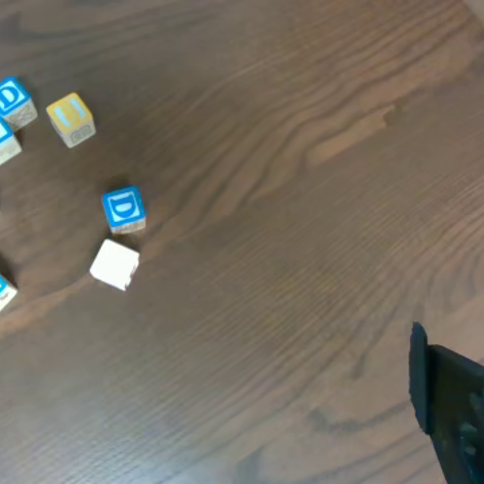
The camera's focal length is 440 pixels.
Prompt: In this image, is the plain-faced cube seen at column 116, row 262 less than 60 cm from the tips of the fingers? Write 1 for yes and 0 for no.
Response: 1

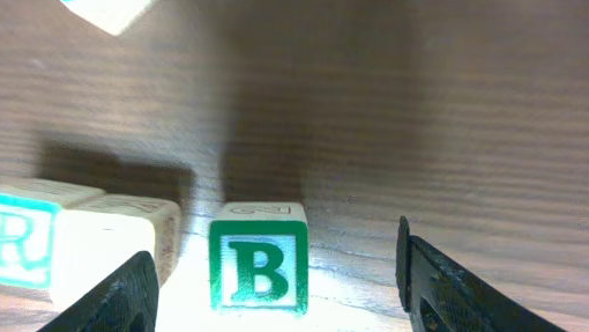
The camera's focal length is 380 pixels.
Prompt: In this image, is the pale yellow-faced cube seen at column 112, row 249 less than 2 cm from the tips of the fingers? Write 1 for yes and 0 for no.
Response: 0

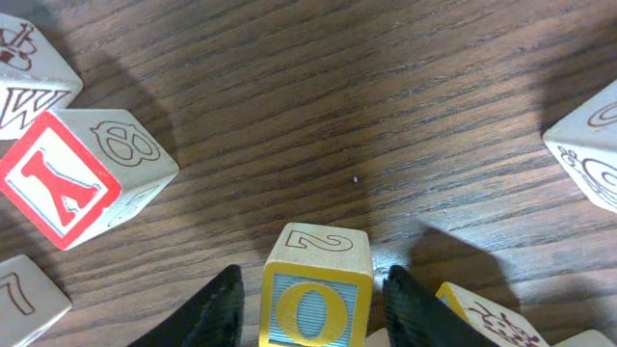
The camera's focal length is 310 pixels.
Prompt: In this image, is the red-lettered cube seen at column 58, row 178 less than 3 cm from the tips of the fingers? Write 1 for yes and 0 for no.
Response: 0

